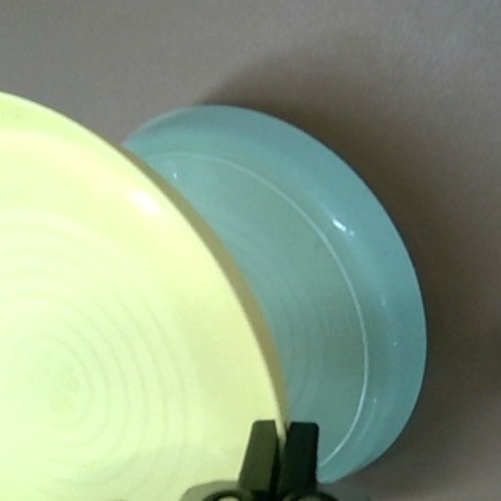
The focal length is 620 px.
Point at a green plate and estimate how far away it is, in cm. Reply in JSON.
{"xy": [328, 315], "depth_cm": 23.5}
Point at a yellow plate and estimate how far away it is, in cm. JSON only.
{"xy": [40, 331], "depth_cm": 18.4}
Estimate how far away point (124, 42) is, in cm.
26.8
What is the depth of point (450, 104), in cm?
21.2
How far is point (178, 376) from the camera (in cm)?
17.1
